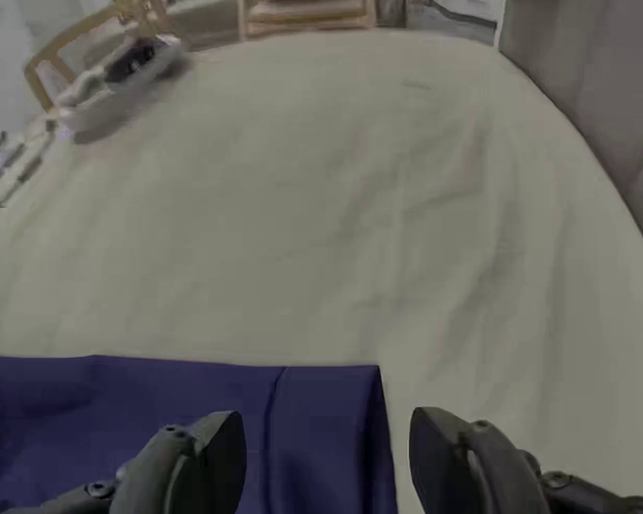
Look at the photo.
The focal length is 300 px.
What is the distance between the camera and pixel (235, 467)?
91 mm

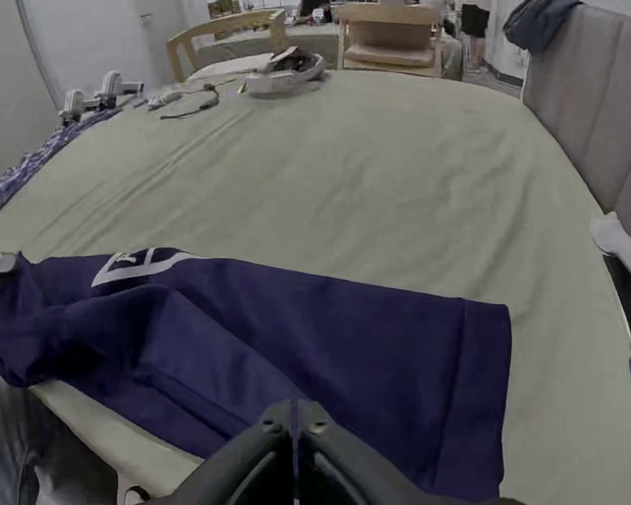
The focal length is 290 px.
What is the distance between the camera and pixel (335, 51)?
1691 mm

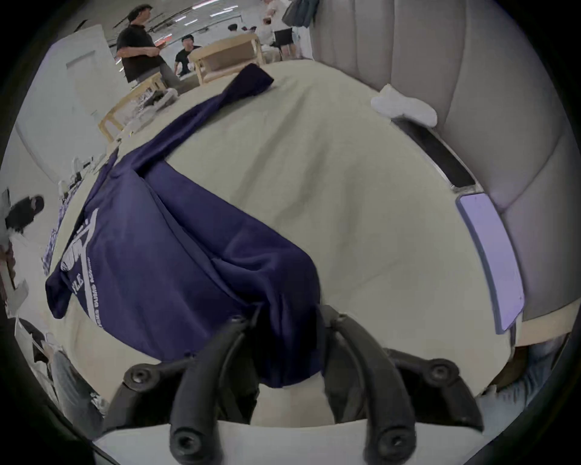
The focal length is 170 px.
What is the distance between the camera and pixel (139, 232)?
147 mm

